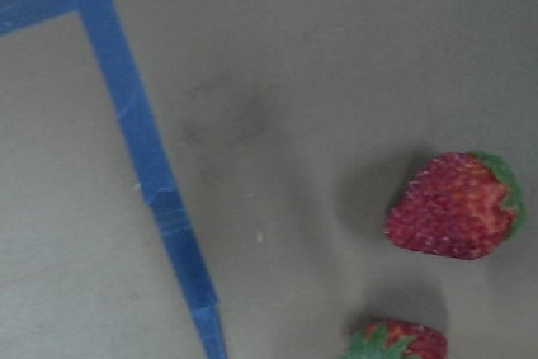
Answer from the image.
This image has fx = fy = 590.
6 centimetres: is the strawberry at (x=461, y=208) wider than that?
No.
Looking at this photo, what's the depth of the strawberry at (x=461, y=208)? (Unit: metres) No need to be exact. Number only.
0.16
